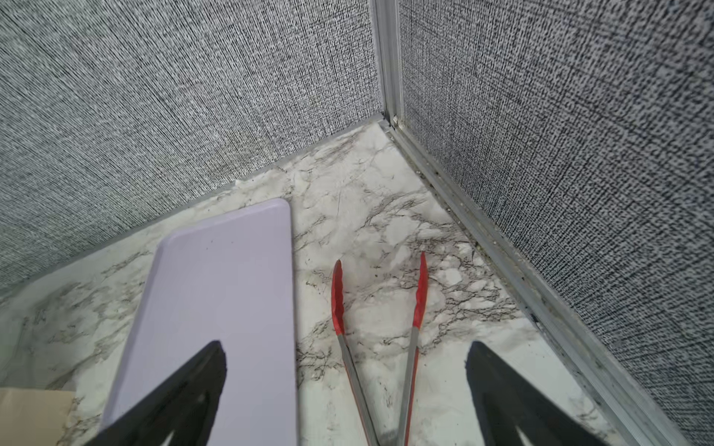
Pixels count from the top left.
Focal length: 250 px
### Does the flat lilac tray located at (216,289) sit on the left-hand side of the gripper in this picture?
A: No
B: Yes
B

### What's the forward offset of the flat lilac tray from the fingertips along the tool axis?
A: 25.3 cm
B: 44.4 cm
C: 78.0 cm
A

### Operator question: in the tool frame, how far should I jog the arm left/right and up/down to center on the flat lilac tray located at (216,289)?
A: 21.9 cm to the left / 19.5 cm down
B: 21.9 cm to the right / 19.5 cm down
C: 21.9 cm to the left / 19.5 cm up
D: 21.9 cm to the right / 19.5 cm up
A

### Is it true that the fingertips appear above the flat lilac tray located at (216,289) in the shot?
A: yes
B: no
B

